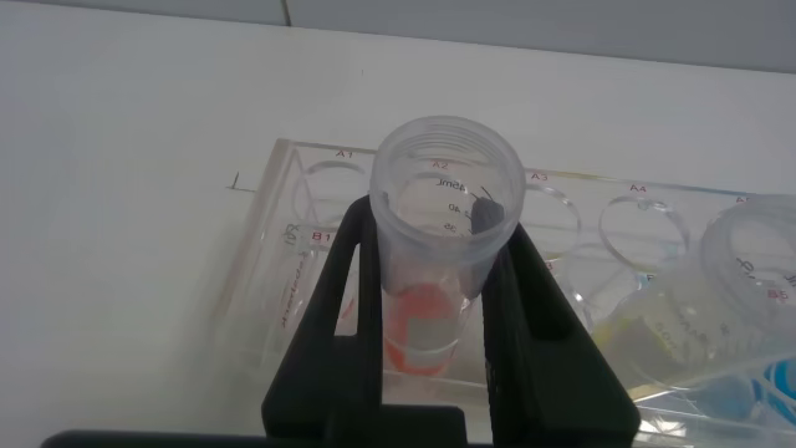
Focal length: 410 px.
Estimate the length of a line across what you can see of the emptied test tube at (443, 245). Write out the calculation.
Real size ≈ 3.0 cm
Opposite edges: (379, 245), (503, 245)
Apparent size = 503 - 379 = 124 px
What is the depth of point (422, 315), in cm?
11.5
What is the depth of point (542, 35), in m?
0.290
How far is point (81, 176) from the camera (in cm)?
23.3
